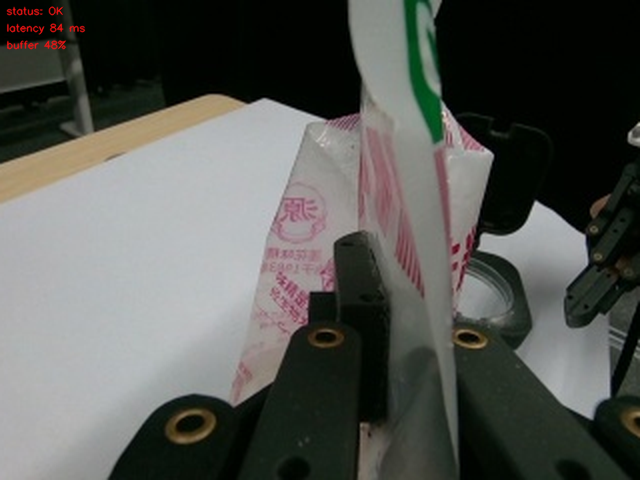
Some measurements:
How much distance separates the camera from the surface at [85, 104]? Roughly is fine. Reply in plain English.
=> The surface at [85, 104] appears at a camera distance of 1.8 m.
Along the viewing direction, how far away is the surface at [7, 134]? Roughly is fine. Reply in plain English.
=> In this image, the depth of the surface at [7, 134] is roughly 1.8 m.
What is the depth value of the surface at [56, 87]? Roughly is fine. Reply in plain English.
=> Looking through the camera, the surface at [56, 87] is about 2.1 m away.
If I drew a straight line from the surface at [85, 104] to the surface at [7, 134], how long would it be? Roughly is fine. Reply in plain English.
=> A straight line from the surface at [85, 104] to the surface at [7, 134] would be 0.4 m long.
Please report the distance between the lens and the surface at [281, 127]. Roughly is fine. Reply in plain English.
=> The distance between the lens and the surface at [281, 127] is 0.6 m.
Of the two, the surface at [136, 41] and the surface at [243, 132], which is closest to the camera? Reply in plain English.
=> Depth-wise, of the surface at [136, 41] and the surface at [243, 132], the nearer is the surface at [243, 132].
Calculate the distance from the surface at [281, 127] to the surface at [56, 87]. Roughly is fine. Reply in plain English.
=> Straight-line distance, the surface at [281, 127] to the surface at [56, 87]: 2.0 m.
